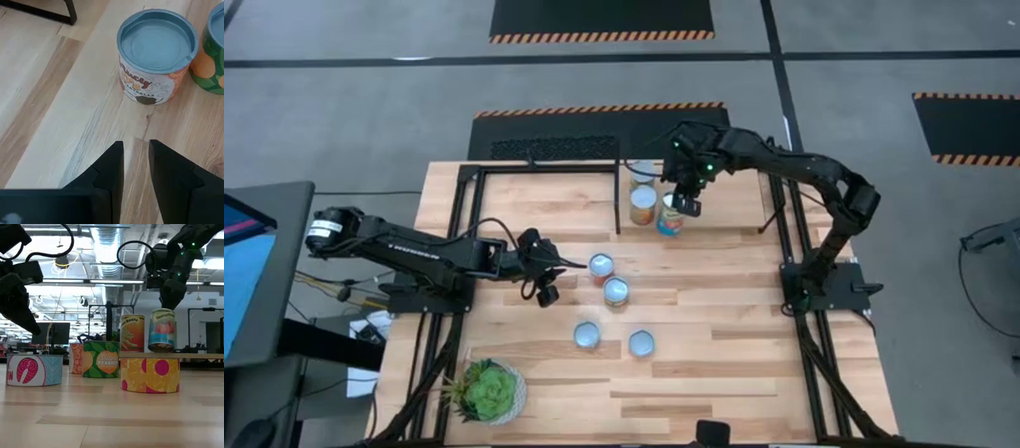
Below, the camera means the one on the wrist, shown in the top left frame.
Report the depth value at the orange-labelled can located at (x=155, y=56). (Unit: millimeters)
Looking through the camera, the orange-labelled can located at (x=155, y=56) is about 163 mm away.
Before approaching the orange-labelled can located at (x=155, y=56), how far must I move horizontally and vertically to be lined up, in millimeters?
The horizontal and vertical correction to target the orange-labelled can located at (x=155, y=56) is 21 mm right and 44 mm up.
